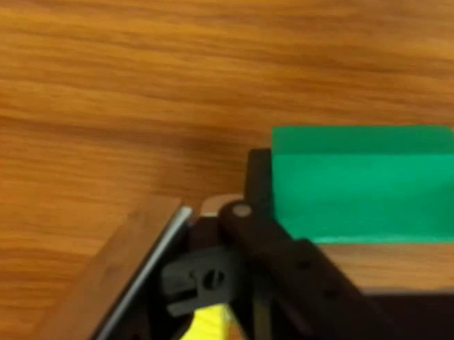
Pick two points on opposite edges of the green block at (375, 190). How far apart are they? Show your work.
Actual size ≈ 3.6 cm
Edge pixels: (375, 126), (375, 242)
Size in the image = 242 - 126 = 116 px
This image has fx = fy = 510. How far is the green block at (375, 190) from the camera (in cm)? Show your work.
Depth = focal length * actual size / size in the image = 510 * 3.6 / 116 = 15.8 cm
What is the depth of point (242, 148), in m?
0.206
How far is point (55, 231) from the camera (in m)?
0.218
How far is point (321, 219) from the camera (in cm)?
14.7
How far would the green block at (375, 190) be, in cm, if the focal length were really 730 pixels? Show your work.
Depth = focal length * actual size / size in the image = 730 * 3.6 / 116 = 22.7 cm
